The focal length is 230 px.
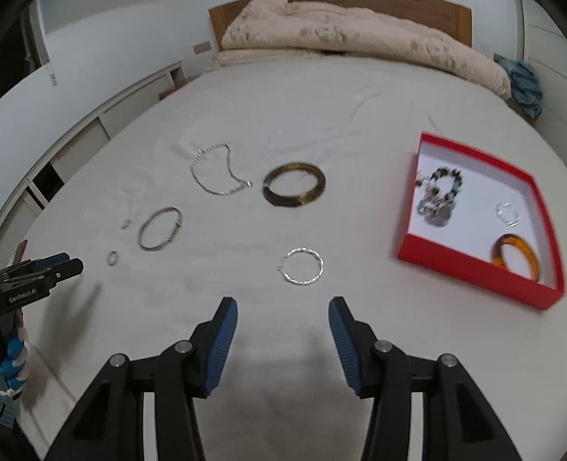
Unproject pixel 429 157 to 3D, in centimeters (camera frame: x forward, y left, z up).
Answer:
(27.4, -20.8, 10.7)

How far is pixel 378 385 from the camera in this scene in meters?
0.059

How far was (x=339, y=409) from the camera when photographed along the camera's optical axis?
12.1 centimetres

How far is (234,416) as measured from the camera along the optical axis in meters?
0.126

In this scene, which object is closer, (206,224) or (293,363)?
(293,363)

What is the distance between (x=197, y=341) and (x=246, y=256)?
14.0cm

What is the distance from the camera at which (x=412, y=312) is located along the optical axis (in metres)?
0.156

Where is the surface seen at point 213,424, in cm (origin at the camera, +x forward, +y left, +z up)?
(12.2, 5.2, -14.3)

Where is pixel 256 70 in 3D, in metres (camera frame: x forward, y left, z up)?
(0.846, 0.119, 0.709)

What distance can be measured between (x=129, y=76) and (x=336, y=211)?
70.22 inches

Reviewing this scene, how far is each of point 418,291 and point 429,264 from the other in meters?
0.026

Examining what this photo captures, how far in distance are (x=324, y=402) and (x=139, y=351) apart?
0.169 metres

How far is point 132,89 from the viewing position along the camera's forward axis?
116.7cm

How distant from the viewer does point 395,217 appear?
22.0 centimetres

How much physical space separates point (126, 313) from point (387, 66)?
3.681 ft

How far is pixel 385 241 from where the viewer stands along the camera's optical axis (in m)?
0.204

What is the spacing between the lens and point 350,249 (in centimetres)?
20.4

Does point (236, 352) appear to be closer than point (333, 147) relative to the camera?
Yes

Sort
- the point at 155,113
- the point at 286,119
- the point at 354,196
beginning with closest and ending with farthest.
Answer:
1. the point at 354,196
2. the point at 286,119
3. the point at 155,113

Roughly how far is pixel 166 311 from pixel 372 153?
319 millimetres

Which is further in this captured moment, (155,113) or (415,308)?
(155,113)

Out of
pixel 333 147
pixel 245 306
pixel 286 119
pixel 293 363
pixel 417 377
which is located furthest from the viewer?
pixel 286 119

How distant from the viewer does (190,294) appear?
0.199 m
